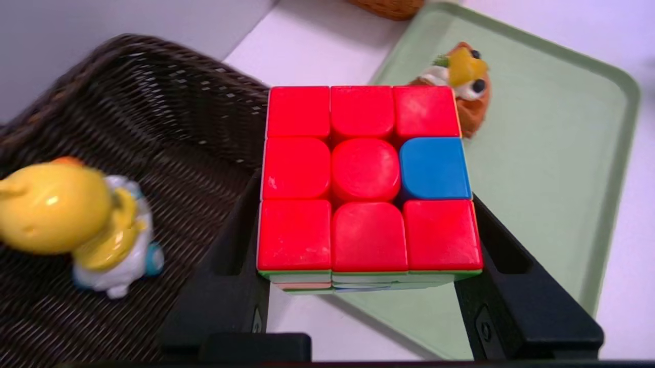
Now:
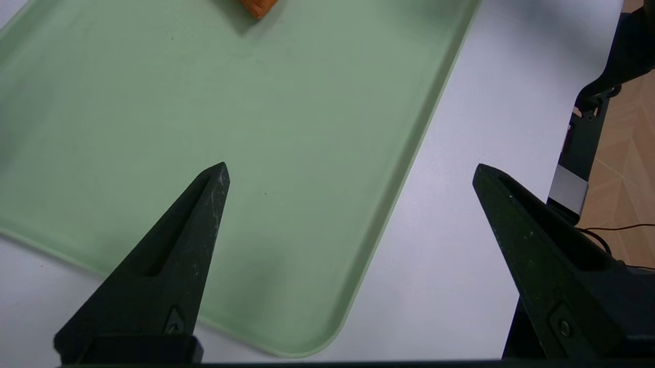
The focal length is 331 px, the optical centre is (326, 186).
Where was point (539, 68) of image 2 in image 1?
out of view
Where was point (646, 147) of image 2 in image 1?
out of view
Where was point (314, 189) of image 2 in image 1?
hidden
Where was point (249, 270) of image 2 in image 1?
hidden
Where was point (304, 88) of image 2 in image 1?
[501, 183]
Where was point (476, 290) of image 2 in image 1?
out of view
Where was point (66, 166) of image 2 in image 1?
hidden
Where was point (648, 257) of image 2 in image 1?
out of view
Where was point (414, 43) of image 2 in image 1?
[582, 140]
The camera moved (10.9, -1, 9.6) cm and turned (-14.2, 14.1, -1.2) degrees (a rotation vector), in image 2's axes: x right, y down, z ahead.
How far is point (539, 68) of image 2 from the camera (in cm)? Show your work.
Match in image 1: out of view, so can't triangulate
Depth ≈ 32.9 cm
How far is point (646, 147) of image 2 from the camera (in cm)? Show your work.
Match in image 1: out of view, so can't triangulate
Depth ≈ 148.0 cm
